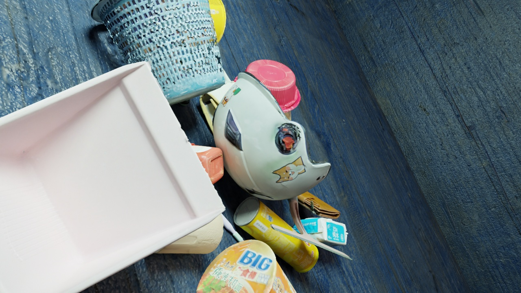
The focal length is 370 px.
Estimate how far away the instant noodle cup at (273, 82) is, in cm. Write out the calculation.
Opposite edges: (254, 61), (296, 107)
True span ≈ 16.9 cm
Span in the image = √((296 - 254)² + (107 - 61)²) = 62 px
Depth = focal length × true span / span in the image = 370 × 16.9 / 62 = 100.9 cm
